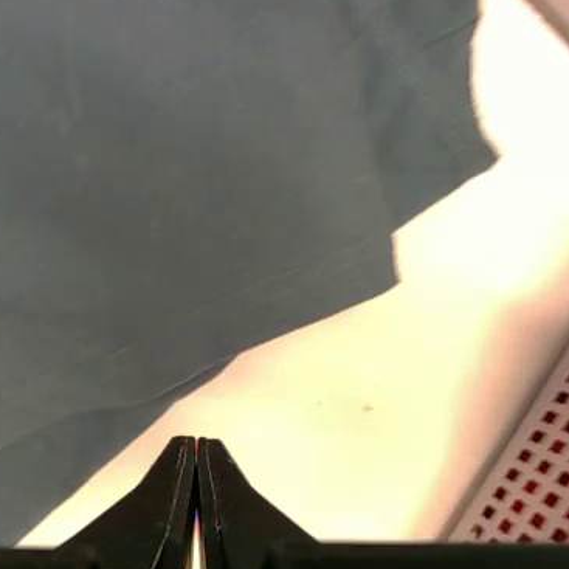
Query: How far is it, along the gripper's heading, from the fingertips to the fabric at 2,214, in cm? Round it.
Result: 7 cm.
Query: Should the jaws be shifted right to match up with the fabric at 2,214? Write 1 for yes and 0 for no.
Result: 0
